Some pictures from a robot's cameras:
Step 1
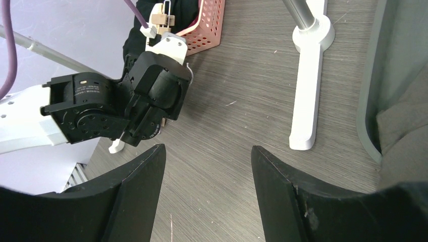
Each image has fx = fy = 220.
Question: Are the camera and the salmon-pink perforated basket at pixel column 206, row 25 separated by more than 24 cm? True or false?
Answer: true

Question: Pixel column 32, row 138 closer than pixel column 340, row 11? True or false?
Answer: true

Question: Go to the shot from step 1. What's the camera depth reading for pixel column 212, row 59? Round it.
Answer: about 49 cm

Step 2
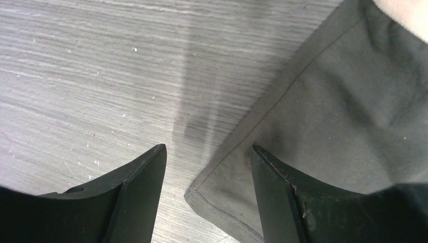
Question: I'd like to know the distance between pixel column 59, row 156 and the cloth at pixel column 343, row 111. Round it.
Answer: about 25 cm

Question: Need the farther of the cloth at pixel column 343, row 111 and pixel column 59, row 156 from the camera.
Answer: pixel column 59, row 156

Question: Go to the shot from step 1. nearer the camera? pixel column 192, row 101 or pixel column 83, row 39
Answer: pixel column 192, row 101

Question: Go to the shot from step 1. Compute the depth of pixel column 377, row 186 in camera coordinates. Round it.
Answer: about 25 cm

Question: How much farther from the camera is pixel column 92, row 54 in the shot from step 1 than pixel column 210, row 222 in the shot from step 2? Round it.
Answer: 49 cm

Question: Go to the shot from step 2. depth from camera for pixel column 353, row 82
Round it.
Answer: about 12 cm

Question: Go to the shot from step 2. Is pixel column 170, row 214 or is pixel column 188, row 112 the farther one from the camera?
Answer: pixel column 170, row 214

